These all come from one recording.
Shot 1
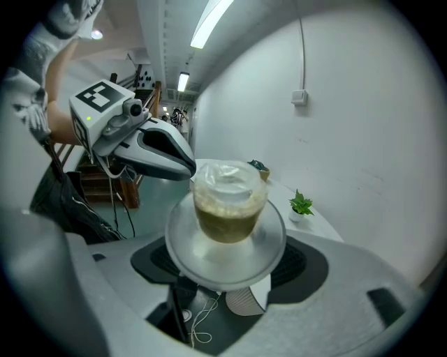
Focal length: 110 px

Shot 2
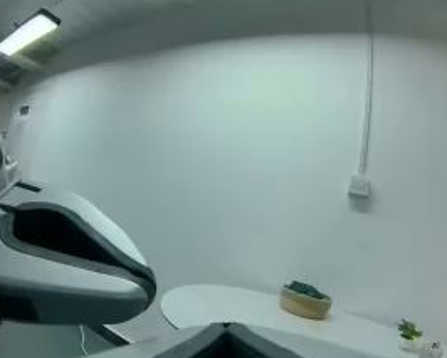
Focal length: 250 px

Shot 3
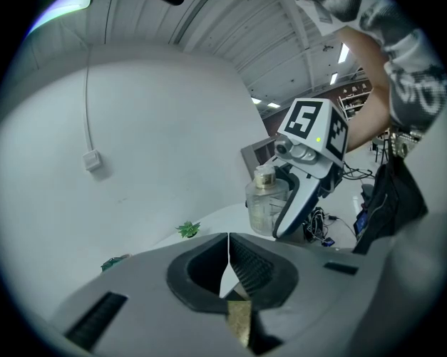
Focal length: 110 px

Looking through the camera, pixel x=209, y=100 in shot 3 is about 1.0 m away.
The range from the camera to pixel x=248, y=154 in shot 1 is 1.0 m.
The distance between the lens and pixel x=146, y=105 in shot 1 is 1.6 m.
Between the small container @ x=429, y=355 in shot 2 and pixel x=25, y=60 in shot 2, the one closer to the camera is the small container @ x=429, y=355 in shot 2.
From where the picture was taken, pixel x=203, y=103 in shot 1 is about 2.4 m away.
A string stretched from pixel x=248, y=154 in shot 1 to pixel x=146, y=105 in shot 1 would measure 2.3 m.
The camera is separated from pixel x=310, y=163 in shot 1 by 0.5 m.
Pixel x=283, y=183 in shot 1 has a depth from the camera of 0.7 m.
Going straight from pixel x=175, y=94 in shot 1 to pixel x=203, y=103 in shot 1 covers 1.9 m.
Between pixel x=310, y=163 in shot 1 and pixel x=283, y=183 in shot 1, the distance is 0.2 m.
